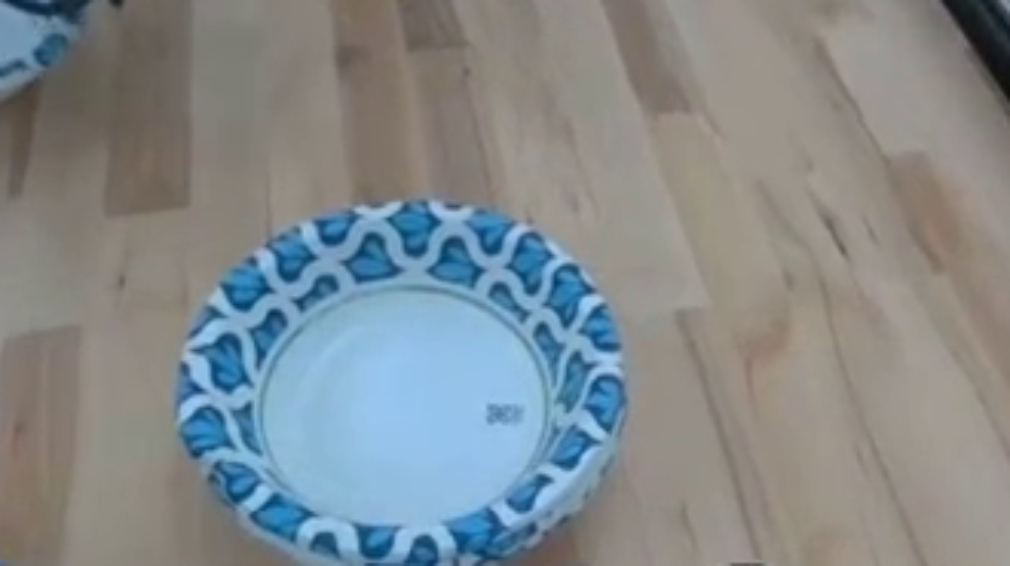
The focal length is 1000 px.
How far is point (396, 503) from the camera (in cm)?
42.6
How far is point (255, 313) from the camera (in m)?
0.441
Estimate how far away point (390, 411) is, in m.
0.452
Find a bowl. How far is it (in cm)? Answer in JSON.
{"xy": [399, 396], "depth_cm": 45.6}
